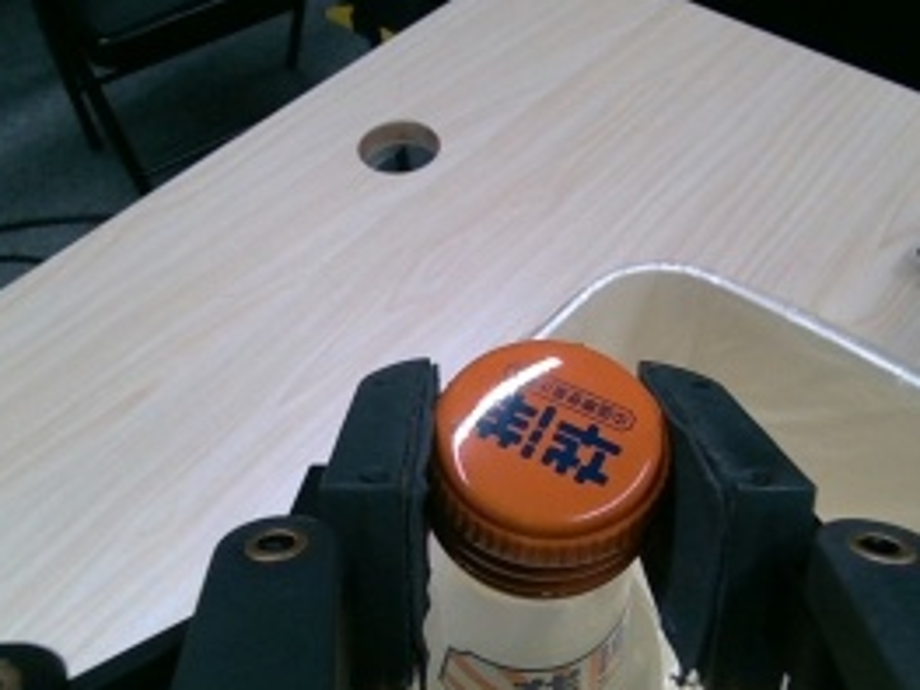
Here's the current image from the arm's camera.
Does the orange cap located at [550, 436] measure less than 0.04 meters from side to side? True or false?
True.
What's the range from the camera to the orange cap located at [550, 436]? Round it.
9 centimeters.
